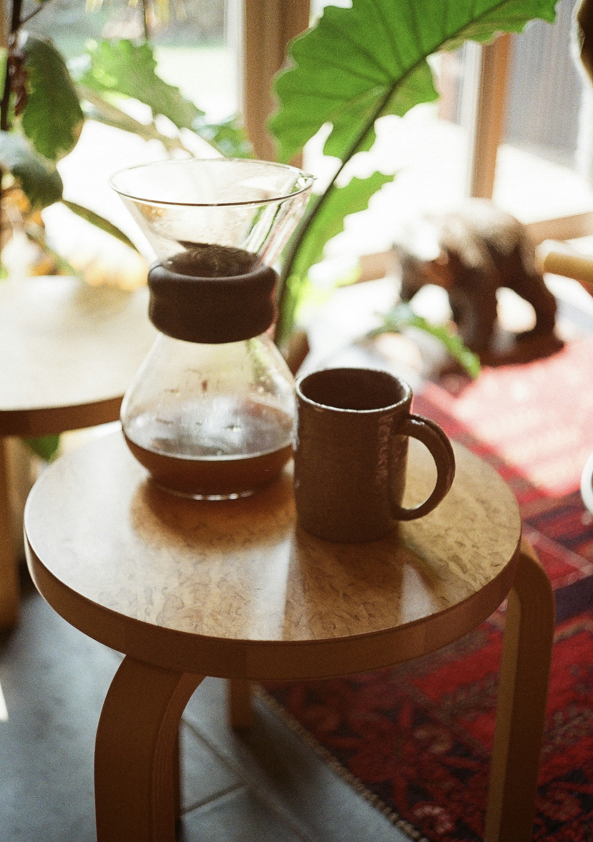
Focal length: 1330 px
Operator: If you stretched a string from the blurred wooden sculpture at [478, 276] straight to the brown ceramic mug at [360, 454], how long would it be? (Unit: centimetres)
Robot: Somewhere around 135.1 centimetres.
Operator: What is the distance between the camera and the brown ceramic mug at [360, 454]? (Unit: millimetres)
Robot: Roughly 894 millimetres from the viewpoint.
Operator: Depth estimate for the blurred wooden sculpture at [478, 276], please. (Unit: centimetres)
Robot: It's about 219.5 centimetres away.
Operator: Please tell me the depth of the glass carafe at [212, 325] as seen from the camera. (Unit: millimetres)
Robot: Estimated at 939 millimetres.
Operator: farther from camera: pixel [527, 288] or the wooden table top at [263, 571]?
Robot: That's pixel [527, 288].
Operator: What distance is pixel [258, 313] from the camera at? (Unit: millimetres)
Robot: The camera is 954 millimetres from pixel [258, 313].
